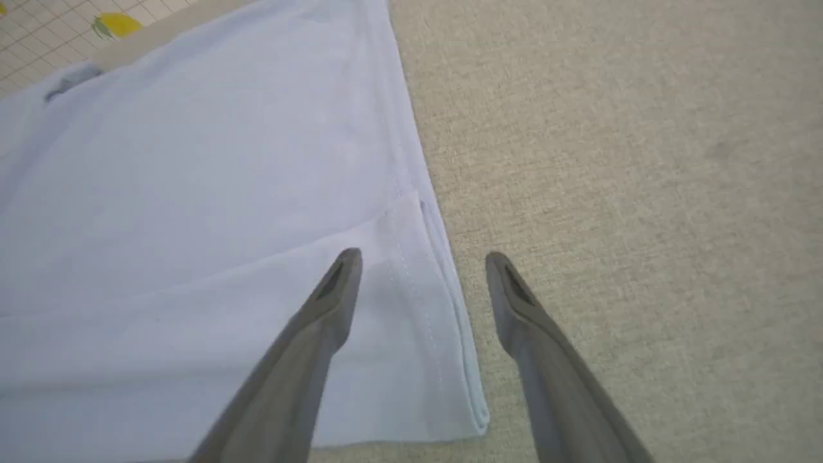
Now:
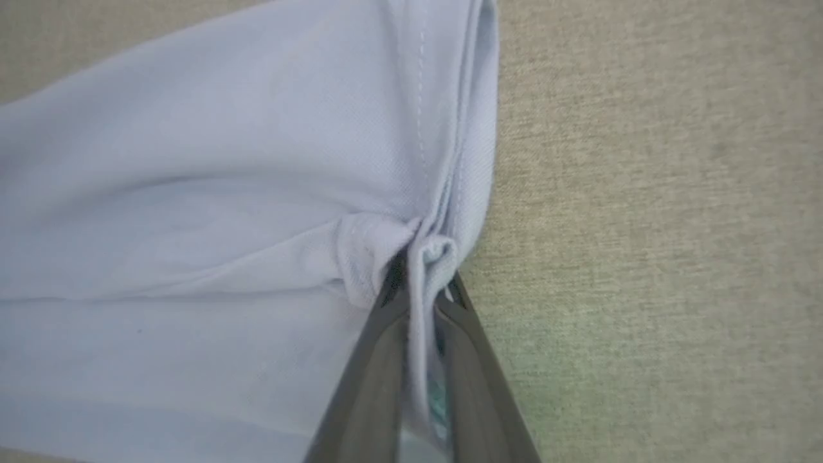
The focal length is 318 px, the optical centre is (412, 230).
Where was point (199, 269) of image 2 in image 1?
[214, 267]
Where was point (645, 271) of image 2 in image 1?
[525, 224]
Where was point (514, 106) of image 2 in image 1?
[426, 139]
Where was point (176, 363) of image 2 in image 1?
[183, 348]
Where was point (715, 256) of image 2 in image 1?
[572, 208]
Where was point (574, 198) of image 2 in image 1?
[469, 186]
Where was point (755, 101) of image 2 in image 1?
[576, 115]
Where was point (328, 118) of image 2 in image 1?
[310, 159]
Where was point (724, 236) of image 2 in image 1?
[575, 194]
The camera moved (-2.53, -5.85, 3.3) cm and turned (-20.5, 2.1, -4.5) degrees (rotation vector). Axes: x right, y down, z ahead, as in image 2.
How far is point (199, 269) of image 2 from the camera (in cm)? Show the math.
In image 1: (214, 267)
Lens distortion: small
Corrected for the turn = (214, 267) rotated by (20.5, -2.1, 4.5) degrees = (193, 134)
Parallax in y = 134 - 269 = -135 px
Pixels from centre = 134 - 230 = -96 px
Depth = (focal length × move down - pixels from centre × move ahead) / parallax = (318 × (-5.85) - (-96) × 3.3) / (-135) = (-1860.3 - (-316.8)) / (-135) = -1543.5 / (-135) = 11.4 cm
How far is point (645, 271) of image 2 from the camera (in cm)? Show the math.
In image 1: (525, 224)
Lens distortion: small
Corrected for the turn = (525, 224) rotated by (20.5, -2.1, 4.5) degrees = (524, 115)
Parallax in y = 115 - 271 = -156 px
Pixels from centre = 115 - 230 = -115 px
Depth = (focal length × move down - pixels from centre × move ahead) / parallax = (318 × (-5.85) - (-115) × 3.3) / (-156) = (-1860.3 - (-379.5)) / (-156) = -1480.8 / (-156) = 9.5 cm
